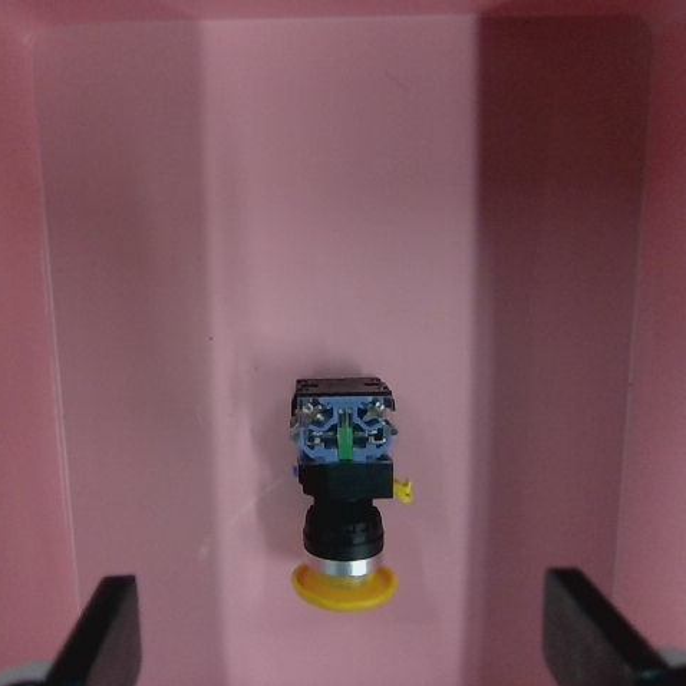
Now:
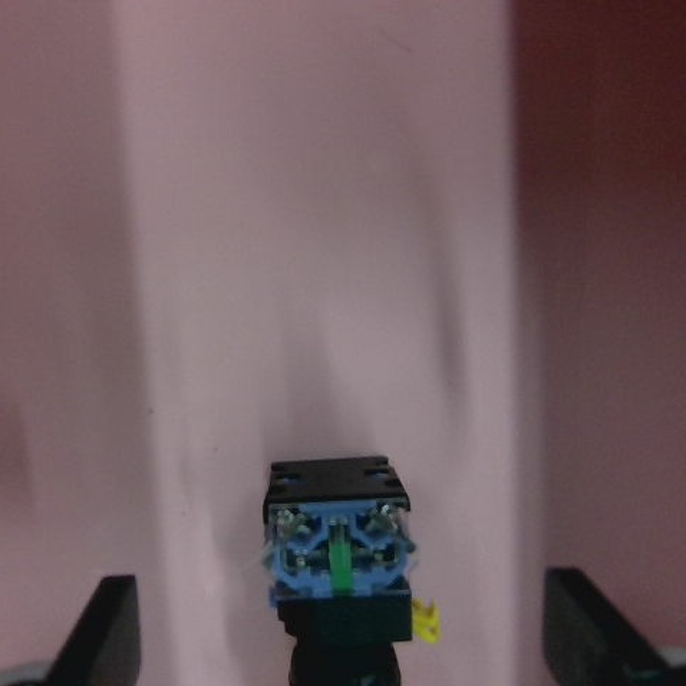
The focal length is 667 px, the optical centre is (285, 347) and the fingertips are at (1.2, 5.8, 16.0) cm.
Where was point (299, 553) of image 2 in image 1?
[316, 434]
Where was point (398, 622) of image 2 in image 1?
[383, 483]
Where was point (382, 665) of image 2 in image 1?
[371, 517]
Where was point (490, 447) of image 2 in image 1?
[453, 373]
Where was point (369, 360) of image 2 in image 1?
[369, 308]
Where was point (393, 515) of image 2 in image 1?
[383, 411]
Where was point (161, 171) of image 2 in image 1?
[229, 166]
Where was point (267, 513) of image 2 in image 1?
[295, 405]
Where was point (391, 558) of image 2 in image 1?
[380, 439]
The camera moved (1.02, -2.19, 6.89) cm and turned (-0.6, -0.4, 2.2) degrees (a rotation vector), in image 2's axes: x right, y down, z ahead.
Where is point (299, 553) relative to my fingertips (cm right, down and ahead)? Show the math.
Match in image 1: (316, 434)
Lens distortion: small
Without the rotation = (316, 434) rotated by (0.6, 0.4, -2.2) degrees = (324, 426)
Shift in y = 426 - 553 = -127 px
Pixels from centre = 426 - 347 = 79 px
Depth = (focal length * move down - pixels from centre * move ahead) / shift = (667 * (-2.19) - 79 * 6.89) / (-127) = (-1460.73 - 544.31) / (-127) = -2005.04 / (-127) = 15.8 cm
Right of the camera = (x - centre x) * depth / focal length = (299 - 285) * 15.8 / 667 = 0.3 cm
Down from the camera = (y - centre y) * depth / focal length = (553 - 347) * 15.8 / 667 = 4.9 cm
Offset = (right, down, depth) - fingertips = (0.3, 4.9, 15.8) - (1.2, 5.8, 16.0) = (-0.9, -0.9, -0.2) cm
Would the fingertips close on that exact spot? yes
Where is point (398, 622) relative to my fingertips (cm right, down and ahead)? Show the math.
Match in image 1: (383, 483)
Lens distortion: small
Without the rotation = (383, 483) rotated by (0.6, 0.4, -2.2) degrees = (393, 472)
Shift in y = 472 - 622 = -150 px
Pixels from centre = 472 - 347 = 125 px
Depth = (focal length * move down - pixels from centre * move ahead) / shift = (667 * (-2.19) - 125 * 6.89) / (-150) = (-1460.73 - 861.25) / (-150) = -2321.98 / (-150) = 15.5 cm
Right of the camera = (x - centre x) * depth / focal length = (398 - 285) * 15.5 / 667 = 2.6 cm
Down from the camera = (y - centre y) * depth / focal length = (622 - 347) * 15.5 / 667 = 6.4 cm
Offset = (right, down, depth) - fingertips = (2.6, 6.4, 15.5) - (1.2, 5.8, 16.0) = (1.4, 0.6, -0.5) cm
Would the fingertips close on that exact spot? yes
